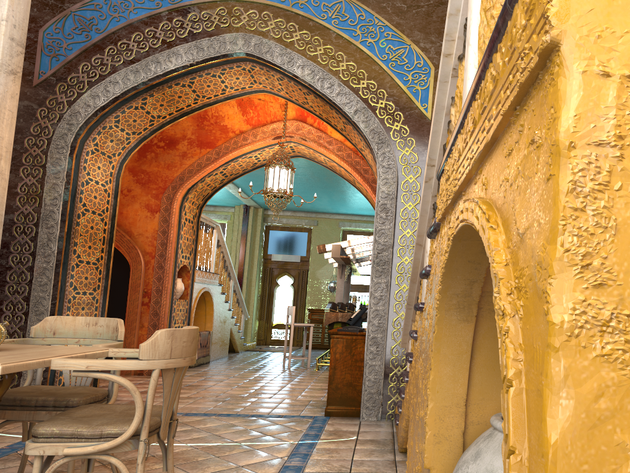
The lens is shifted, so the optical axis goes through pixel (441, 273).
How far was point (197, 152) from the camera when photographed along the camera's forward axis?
947 centimetres

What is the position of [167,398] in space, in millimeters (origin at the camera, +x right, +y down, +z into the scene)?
(-1525, 699, 2942)

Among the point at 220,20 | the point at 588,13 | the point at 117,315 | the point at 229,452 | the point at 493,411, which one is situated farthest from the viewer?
the point at 117,315

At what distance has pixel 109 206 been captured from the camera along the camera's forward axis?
278 inches

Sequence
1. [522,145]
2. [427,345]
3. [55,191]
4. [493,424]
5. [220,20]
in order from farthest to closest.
1. [220,20]
2. [55,191]
3. [427,345]
4. [493,424]
5. [522,145]

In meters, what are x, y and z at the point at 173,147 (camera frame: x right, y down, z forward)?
(-4.86, -2.27, 9.42)

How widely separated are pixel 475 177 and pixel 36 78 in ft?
23.2

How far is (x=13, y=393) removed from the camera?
11.3 ft

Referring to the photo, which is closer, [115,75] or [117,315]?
[115,75]

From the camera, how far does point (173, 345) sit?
286 centimetres

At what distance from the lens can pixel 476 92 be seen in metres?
1.44

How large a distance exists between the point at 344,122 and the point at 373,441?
4.07 meters

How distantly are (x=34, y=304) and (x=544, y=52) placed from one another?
703 cm

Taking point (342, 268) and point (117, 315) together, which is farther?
point (342, 268)

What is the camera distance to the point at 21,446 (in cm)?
457

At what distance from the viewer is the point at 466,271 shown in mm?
1931

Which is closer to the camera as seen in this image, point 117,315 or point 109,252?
point 109,252

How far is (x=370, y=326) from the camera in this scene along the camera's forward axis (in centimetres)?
634

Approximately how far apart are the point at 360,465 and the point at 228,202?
1388 cm

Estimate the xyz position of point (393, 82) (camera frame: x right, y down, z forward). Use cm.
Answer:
(-65, -245, 668)

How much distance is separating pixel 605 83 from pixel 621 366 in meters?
0.42

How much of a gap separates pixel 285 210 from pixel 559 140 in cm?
1732

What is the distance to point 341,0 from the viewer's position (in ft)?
21.8
